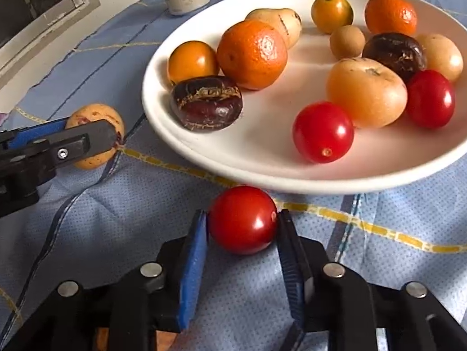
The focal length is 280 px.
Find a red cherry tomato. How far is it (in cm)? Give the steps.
Pixel: (244, 214)
Edges: (242, 185), (242, 254)
Size in the image = 254 - 185 = 69 px
Physical size ≈ 3.0 cm
Depth = focal length · physical size / size in the image = 280 · 3.0 / 69 = 12.2 cm
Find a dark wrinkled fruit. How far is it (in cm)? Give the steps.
Pixel: (204, 102)
Edges: (172, 106), (242, 100)
Size in the image = √((242 - 172)² + (106 - 100)²) = 70 px
Physical size ≈ 4.3 cm
Depth = focal length · physical size / size in the image = 280 · 4.3 / 70 = 17.2 cm
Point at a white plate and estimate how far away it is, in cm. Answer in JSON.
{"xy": [256, 152], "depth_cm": 15.5}
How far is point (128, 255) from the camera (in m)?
0.14
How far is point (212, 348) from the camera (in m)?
0.10
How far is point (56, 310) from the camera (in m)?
0.05
